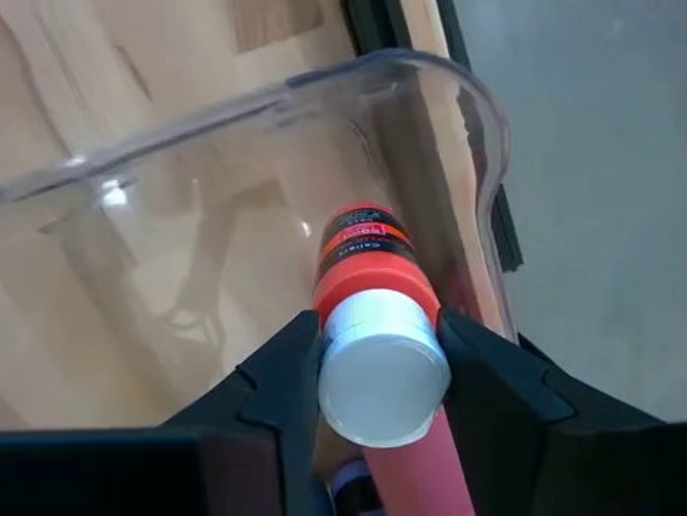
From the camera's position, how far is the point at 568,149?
1.173 m

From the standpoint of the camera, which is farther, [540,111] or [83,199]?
[540,111]

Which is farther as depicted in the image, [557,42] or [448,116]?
[557,42]

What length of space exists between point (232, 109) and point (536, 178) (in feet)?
3.678

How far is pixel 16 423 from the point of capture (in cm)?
22.5

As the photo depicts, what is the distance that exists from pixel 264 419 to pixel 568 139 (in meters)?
1.288

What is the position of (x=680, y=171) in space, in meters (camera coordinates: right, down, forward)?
(0.930, -0.239, 1.266)

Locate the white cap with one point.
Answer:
[381,364]

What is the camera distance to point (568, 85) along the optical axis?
1120 millimetres

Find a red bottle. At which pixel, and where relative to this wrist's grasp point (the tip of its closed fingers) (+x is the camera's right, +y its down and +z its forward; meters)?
[368,245], offset (-0.004, -0.021, 0.016)

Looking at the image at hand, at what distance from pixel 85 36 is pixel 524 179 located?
1.141 meters

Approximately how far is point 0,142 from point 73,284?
0.066 m

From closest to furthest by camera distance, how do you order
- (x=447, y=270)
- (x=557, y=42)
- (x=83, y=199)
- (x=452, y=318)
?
1. (x=452, y=318)
2. (x=83, y=199)
3. (x=447, y=270)
4. (x=557, y=42)

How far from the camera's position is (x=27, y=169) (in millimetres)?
194

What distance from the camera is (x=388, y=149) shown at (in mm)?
221

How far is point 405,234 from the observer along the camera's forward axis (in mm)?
151

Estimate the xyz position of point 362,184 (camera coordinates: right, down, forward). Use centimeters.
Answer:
(0.9, -3.6, 22.4)

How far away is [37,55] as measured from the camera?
0.182 metres

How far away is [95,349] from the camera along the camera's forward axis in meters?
0.223
